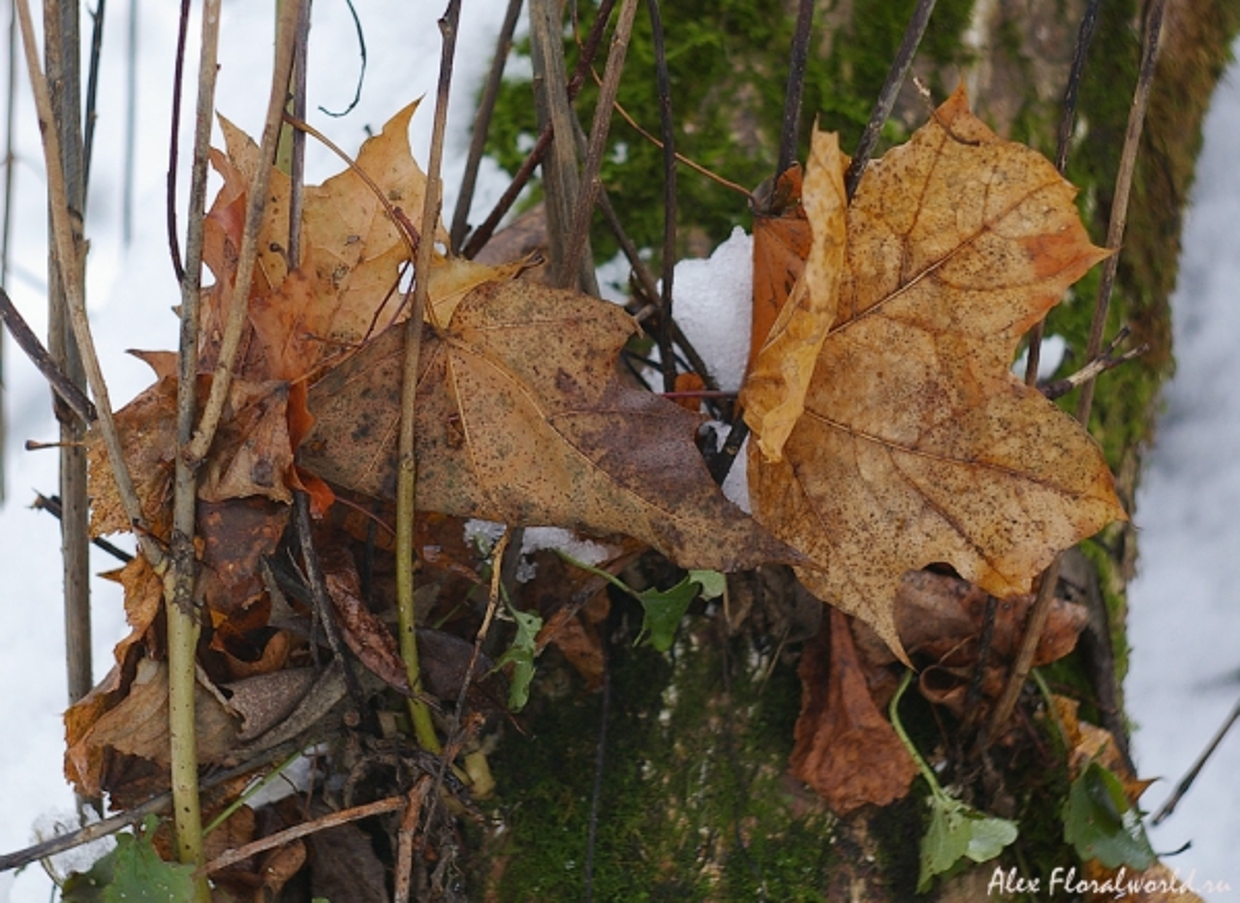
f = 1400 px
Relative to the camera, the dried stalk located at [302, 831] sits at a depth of 34 cm.
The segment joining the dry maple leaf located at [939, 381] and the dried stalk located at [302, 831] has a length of 19 cm.
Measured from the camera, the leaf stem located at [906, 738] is 37 cm away.
